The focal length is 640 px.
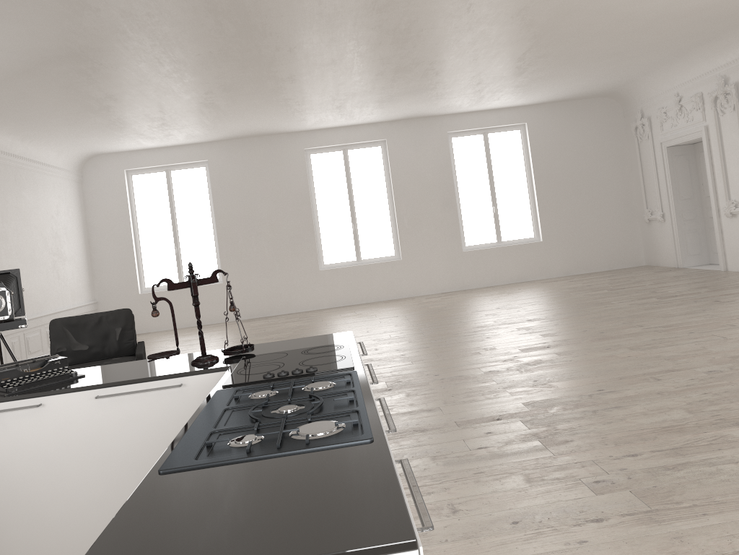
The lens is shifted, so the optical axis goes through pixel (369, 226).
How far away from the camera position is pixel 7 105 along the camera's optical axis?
878cm

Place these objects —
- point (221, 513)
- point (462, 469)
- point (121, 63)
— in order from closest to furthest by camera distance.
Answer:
point (221, 513)
point (462, 469)
point (121, 63)

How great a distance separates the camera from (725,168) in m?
10.9

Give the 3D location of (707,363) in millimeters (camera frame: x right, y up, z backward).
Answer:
(2776, -1127, -5239)

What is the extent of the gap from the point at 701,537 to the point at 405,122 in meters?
11.8

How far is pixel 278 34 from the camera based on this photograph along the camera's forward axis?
730 cm

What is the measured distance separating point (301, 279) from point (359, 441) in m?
12.2

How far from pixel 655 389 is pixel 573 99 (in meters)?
10.4

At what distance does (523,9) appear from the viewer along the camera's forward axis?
24.7 ft

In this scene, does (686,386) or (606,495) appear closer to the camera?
(606,495)

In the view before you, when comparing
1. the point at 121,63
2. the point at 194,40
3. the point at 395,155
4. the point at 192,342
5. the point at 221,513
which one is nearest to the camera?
the point at 221,513

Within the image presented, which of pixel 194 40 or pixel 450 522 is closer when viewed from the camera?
pixel 450 522

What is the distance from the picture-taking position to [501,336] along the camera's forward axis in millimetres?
7675

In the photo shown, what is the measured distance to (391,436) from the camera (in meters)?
4.39

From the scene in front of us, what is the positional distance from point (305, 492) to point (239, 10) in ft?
19.5

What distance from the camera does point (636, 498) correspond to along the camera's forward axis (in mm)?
3008

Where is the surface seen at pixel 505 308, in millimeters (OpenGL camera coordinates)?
(2153, -1293, -10098)

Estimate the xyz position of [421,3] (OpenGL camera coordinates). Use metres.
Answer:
(0.57, 2.41, -6.90)

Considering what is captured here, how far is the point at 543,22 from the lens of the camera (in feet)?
26.7

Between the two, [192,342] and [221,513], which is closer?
[221,513]

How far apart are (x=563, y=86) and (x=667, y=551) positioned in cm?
1099

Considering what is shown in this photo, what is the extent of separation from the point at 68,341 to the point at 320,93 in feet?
18.6

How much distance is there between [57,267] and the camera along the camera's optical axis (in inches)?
457
